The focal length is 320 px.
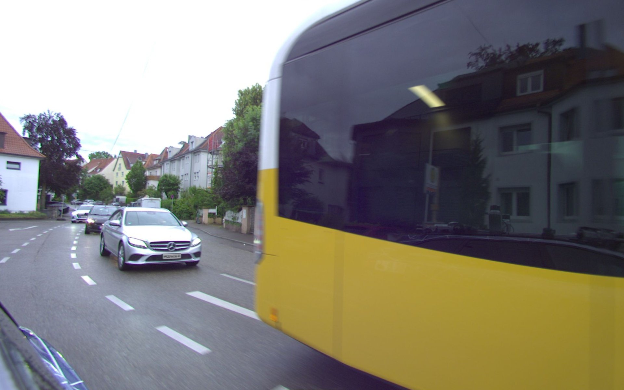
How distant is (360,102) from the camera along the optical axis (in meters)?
2.39

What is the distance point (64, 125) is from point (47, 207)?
1004 cm

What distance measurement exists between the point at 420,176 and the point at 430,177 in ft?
0.38

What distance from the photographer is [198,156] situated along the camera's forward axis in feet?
172

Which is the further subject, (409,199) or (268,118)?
(268,118)

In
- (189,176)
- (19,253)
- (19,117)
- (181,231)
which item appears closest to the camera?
(181,231)

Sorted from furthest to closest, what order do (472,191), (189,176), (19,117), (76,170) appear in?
(189,176)
(76,170)
(19,117)
(472,191)

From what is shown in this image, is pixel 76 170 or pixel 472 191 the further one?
pixel 76 170

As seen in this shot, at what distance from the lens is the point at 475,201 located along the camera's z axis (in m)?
2.15

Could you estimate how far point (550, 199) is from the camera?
72.6 inches

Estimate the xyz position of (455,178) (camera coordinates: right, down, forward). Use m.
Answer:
(0.98, -0.10, 2.14)

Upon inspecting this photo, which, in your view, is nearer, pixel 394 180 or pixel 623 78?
pixel 394 180

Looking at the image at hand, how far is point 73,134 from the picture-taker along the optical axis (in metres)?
43.5

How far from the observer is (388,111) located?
4191 mm

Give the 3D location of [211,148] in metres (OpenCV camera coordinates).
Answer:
(-13.00, -6.00, 44.17)

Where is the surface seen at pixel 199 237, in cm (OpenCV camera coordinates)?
(-280, 109, 842)

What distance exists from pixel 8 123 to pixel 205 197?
23458mm

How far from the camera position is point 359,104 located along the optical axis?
2471 millimetres

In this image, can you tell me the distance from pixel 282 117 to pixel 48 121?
48.6 m

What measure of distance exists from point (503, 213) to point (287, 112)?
6.32 feet

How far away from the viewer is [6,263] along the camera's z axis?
25.1ft

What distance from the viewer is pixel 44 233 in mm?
15096

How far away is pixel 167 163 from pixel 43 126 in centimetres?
2609
